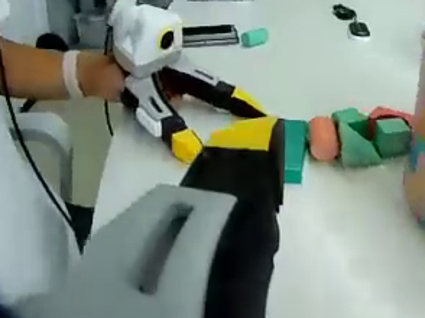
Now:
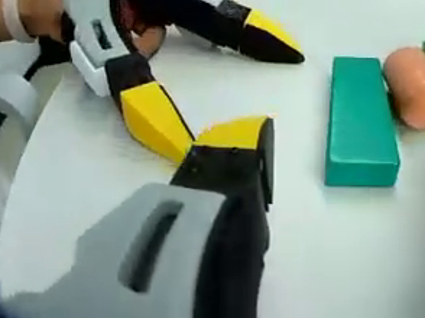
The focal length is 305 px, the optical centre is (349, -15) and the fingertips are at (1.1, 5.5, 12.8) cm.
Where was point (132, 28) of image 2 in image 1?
[167, 98]
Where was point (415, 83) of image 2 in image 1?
[319, 136]
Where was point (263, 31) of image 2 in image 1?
[242, 100]
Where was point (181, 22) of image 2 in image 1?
[192, 93]
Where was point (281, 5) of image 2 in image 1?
[257, 74]
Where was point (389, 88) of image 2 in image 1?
[307, 137]
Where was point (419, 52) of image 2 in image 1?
[328, 119]
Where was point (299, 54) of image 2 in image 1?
[263, 113]
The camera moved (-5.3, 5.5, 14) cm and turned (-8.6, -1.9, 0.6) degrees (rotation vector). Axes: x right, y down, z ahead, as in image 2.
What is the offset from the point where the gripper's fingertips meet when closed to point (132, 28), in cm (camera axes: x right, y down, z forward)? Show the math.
In image 1: (167, 98)
Lens distortion: too large to triangulate
Estimated depth ≈ 17.8 cm
Right of the camera ≈ -15.7 cm
Down from the camera ≈ 3.1 cm
Offset = (right, down, depth) − fingertips = (-15.7, 3.1, 17.8) − (1.1, 5.5, 12.8) = (-16.8, -2.4, 5.0) cm
Between the fingers? no
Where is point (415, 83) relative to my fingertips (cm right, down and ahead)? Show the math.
In image 1: (319, 136)
Lens distortion: too large to triangulate
Estimated depth ≈ 14.2 cm
Right of the camera ≈ 3.2 cm
Down from the camera ≈ 4.8 cm
Offset = (right, down, depth) − fingertips = (3.2, 4.8, 14.2) − (1.1, 5.5, 12.8) = (2.1, -0.7, 1.4) cm
Between the fingers? maybe
